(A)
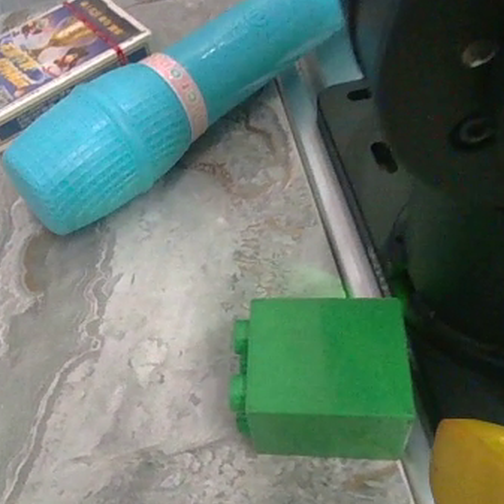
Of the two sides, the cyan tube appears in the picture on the left.
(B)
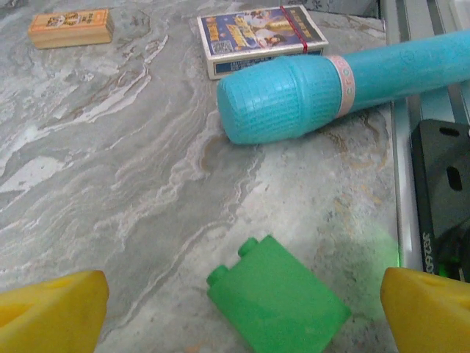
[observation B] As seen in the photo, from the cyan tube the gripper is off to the left.
